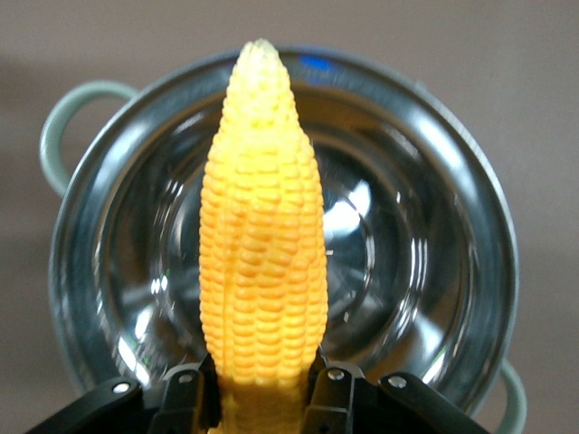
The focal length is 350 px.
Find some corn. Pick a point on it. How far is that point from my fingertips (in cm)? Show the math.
Where the fingertips would meet: pixel (268, 345), depth ≈ 16.4 cm
Corn: pixel (262, 250), depth ≈ 11.1 cm
Ahead = object depth - fingertip depth = 11.1 - 16.4 = -5.3 cm
Right of the fingertips ≈ 0.2 cm
Down from the fingertips ≈ -4.9 cm
Straight-line distance = √(ahead² + right² + down²) = √((-5.3)² + 0.2² + (-4.9)²) = 7.2 cm
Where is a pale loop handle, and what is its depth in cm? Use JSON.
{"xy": [516, 411], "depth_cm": 18.6}
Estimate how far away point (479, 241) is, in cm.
16.5
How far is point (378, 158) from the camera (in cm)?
18.2
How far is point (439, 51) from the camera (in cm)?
30.3
